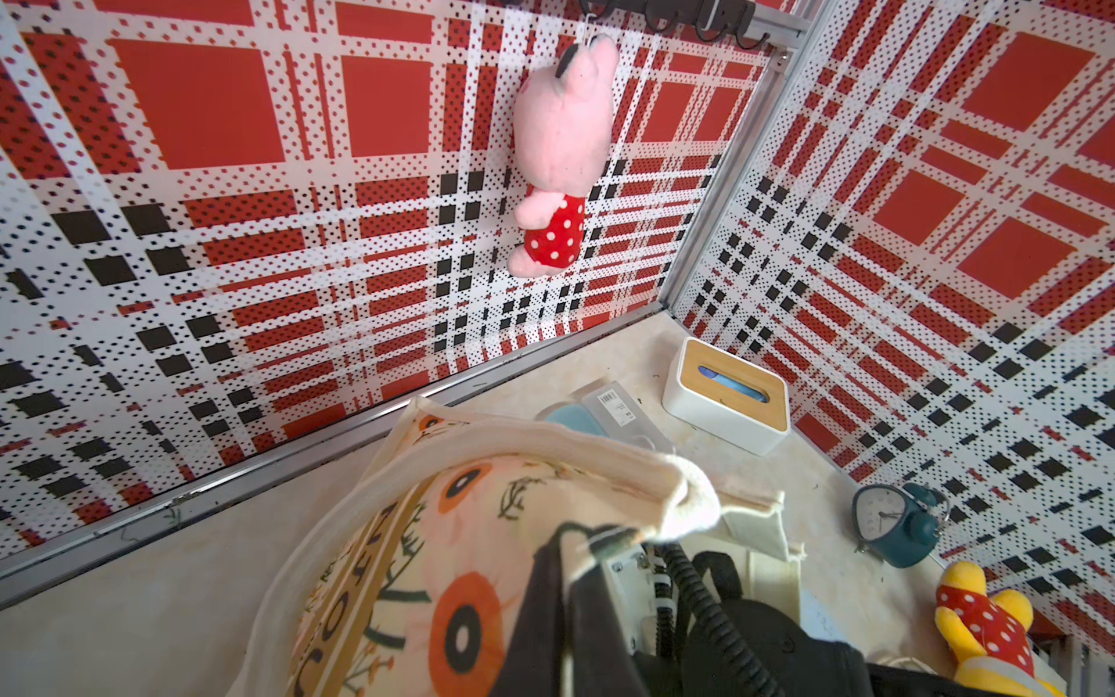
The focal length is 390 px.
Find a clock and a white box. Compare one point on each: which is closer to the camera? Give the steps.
Clock: at (896, 521), depth ≈ 50.9 cm
White box: at (749, 422), depth ≈ 57.8 cm
Depths: 50.9 < 57.8
Closer: clock
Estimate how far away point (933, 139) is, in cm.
50.2
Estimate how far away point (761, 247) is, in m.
0.704
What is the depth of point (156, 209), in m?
0.271
